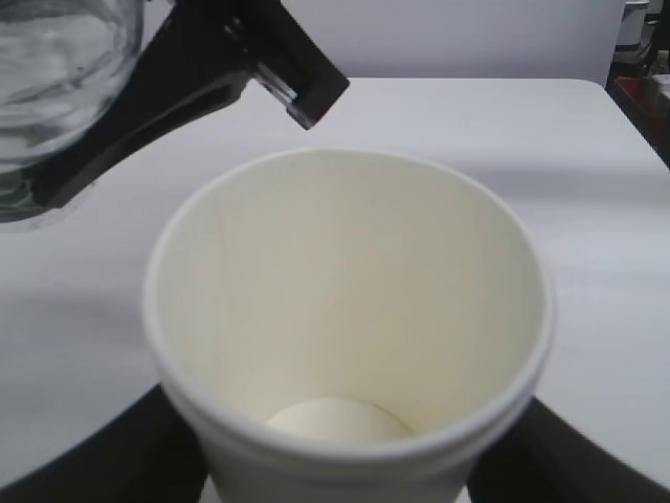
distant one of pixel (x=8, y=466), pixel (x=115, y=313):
Pixel (x=115, y=313)
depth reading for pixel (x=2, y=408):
0.233 m
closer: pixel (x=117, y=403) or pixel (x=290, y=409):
Pixel (x=290, y=409)
